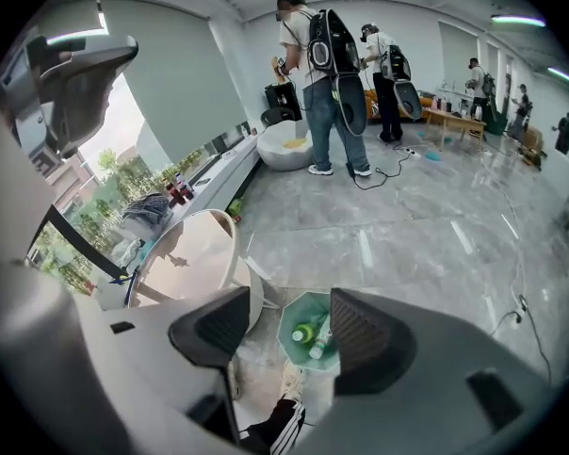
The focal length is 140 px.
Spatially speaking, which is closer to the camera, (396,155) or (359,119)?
(359,119)

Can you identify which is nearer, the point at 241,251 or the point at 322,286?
the point at 322,286

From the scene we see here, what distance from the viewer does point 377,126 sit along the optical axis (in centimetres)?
199.8

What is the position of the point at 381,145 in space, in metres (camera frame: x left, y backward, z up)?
(-1.266, -1.474, 1.068)

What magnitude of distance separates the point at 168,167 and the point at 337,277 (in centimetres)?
146.4

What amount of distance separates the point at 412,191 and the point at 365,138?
1.397 meters

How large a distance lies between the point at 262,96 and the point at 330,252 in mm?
3014

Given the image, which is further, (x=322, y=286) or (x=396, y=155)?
(x=396, y=155)

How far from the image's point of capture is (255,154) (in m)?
1.872

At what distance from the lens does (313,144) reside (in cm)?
118.6

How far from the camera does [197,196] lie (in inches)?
38.42

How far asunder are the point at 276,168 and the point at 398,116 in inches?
73.57

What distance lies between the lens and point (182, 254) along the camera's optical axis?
0.641 metres

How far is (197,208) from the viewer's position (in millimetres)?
960

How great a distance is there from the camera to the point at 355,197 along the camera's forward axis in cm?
102.2

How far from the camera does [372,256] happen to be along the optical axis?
69.7cm

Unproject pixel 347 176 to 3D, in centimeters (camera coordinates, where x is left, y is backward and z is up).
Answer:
(-59.2, -122.6, 47.9)
